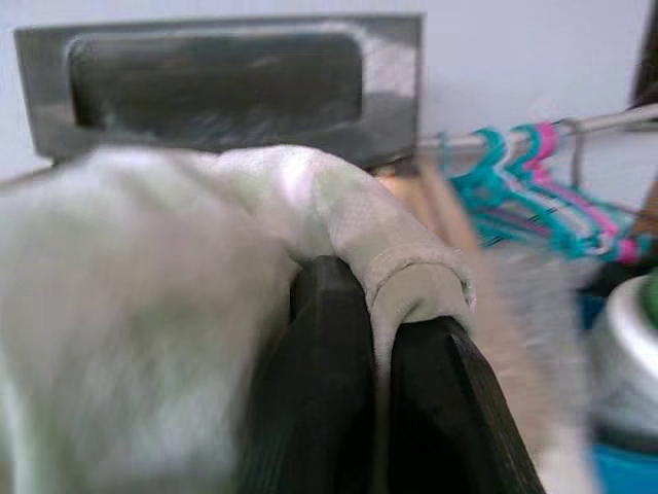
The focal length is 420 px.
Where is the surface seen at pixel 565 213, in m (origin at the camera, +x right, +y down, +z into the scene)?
(0.248, -0.030, 0.434)

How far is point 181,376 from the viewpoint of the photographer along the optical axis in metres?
0.060

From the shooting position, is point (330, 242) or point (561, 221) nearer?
point (330, 242)

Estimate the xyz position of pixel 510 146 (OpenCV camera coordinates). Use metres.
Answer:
(0.196, -0.103, 0.449)

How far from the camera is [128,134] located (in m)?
0.397

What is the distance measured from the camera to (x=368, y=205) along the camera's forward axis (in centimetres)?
8.9

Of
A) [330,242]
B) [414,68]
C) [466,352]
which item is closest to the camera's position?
[466,352]

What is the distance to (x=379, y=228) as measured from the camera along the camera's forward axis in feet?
0.264

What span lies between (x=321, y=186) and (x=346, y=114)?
0.942 ft

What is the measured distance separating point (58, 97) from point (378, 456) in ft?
1.496

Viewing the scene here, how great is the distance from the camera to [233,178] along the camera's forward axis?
11.0 cm

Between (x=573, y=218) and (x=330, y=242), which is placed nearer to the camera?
(x=330, y=242)

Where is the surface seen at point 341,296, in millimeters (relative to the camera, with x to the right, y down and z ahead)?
(2, 9, 68)

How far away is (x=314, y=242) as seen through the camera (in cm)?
9.1

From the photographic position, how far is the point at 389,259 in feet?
0.233

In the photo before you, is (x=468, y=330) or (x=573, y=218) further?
(x=573, y=218)

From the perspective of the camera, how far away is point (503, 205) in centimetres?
45.8

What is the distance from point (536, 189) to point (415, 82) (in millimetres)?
197

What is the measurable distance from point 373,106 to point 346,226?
11.79 inches

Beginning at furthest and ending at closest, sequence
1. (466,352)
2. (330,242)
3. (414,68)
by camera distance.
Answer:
1. (414,68)
2. (330,242)
3. (466,352)

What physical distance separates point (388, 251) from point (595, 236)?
0.433 m

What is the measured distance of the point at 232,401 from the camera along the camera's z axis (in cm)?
6.0

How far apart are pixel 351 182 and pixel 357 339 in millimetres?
44
